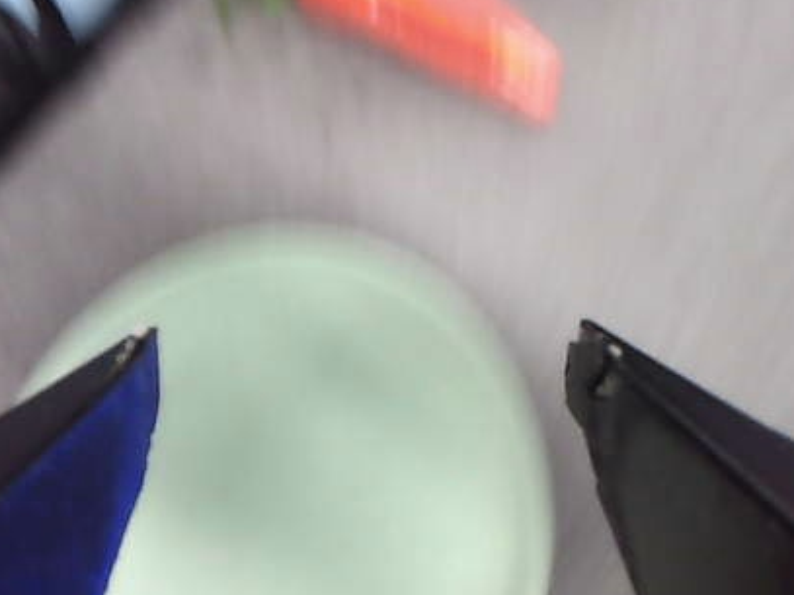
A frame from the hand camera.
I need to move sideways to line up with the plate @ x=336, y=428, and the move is 11 millimeters to the left.
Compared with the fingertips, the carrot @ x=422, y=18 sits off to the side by 24 millimeters to the right.
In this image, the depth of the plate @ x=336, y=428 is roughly 327 millimeters.
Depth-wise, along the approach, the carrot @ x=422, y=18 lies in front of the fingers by 276 millimeters.
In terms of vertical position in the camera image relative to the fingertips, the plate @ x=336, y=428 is further down.
